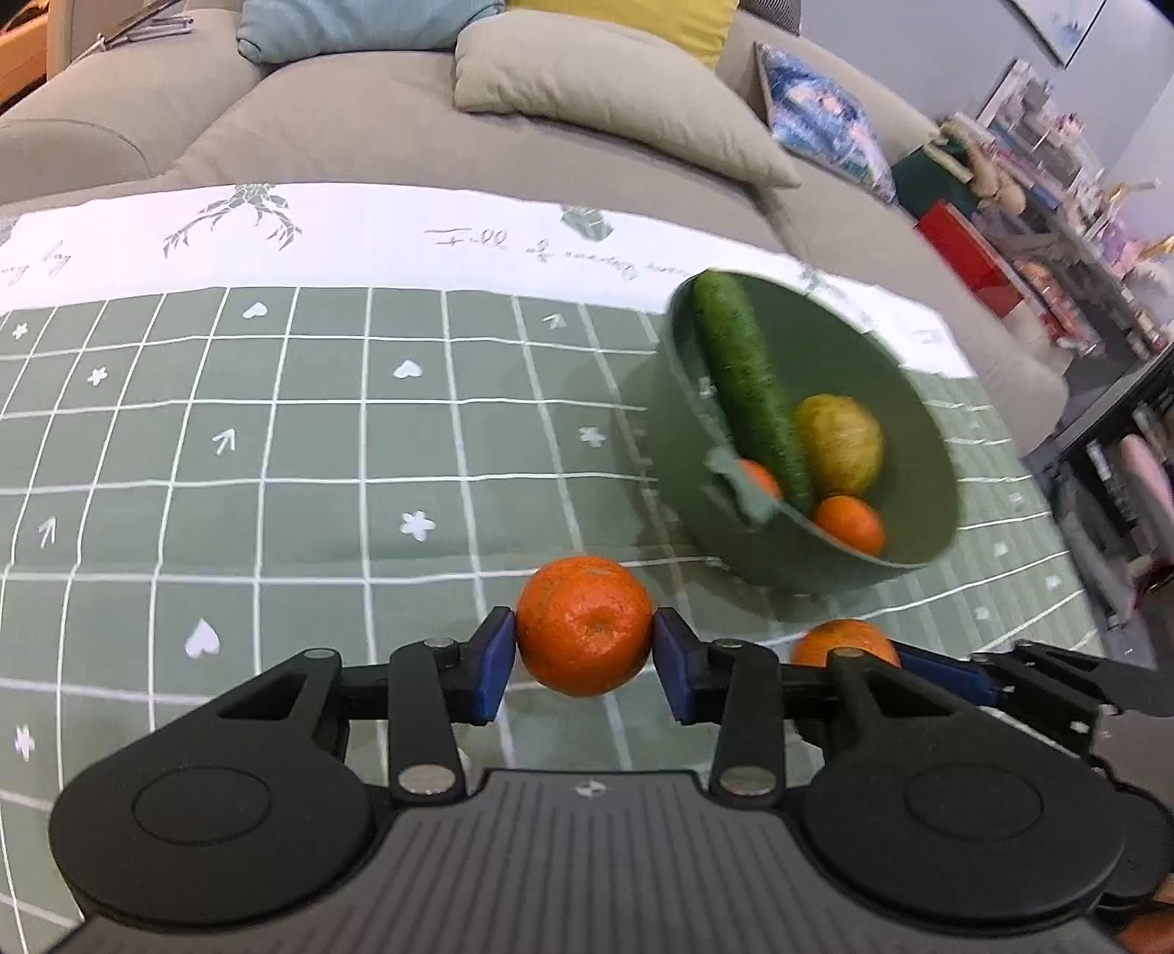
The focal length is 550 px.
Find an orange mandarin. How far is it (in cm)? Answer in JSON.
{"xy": [584, 624], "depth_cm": 14.0}
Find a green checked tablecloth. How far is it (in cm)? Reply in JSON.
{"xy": [294, 478], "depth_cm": 22.1}
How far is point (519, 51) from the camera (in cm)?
48.6
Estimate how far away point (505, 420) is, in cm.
28.0
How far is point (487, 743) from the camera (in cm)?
19.0
